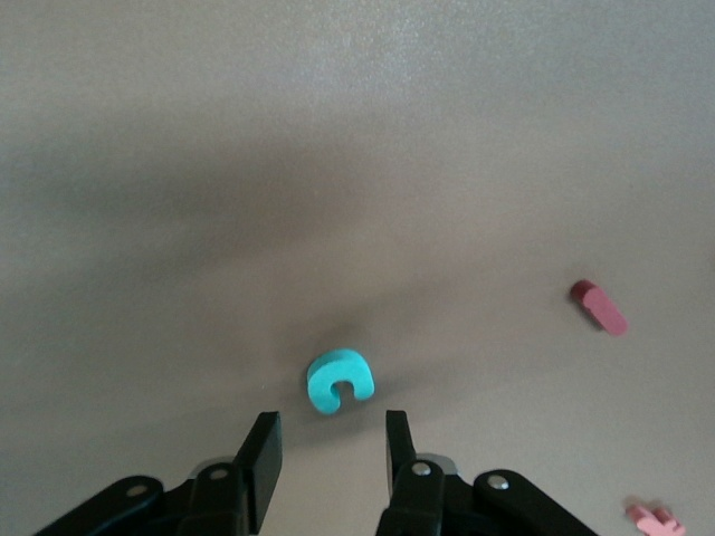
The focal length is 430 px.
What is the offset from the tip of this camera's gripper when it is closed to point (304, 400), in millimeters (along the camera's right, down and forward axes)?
(-12, -11, 9)

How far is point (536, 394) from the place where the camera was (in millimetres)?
190

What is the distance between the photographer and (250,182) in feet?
0.457

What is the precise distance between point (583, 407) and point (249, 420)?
149 millimetres

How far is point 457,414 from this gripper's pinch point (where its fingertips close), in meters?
0.057

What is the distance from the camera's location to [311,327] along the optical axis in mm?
162

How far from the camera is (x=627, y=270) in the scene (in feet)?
0.569

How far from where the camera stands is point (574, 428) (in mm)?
201

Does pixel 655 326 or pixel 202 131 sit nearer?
pixel 202 131

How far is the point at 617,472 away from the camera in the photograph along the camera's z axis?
21.7cm

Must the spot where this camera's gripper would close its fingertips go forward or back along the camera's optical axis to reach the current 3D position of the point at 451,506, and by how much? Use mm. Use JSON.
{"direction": "back", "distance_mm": 57}

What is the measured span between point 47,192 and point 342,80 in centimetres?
9.7

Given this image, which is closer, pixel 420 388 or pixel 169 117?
pixel 169 117

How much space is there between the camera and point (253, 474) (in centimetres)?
12.2

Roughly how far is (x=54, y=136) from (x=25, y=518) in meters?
0.153

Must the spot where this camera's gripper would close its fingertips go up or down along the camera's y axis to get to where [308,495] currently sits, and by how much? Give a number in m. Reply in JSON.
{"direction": "down", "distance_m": 0.037}

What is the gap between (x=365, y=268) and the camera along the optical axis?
15.6 centimetres

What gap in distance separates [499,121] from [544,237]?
0.047 meters

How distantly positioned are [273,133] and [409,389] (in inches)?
4.41

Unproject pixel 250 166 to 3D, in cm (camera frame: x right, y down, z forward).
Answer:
(-3.5, -3.4, 13.8)

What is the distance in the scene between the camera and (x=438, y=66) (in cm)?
13.5

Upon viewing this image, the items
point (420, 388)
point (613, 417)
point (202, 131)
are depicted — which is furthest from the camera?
point (613, 417)

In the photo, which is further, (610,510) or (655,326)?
(610,510)

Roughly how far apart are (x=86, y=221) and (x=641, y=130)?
19.1 cm

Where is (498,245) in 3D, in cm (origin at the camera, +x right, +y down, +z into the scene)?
(5.1, -1.0, 16.1)

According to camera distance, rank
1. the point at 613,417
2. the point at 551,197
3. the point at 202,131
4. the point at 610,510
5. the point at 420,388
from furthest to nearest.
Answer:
the point at 610,510
the point at 613,417
the point at 420,388
the point at 551,197
the point at 202,131

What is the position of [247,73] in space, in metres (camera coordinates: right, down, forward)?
(-0.034, -0.059, 0.128)
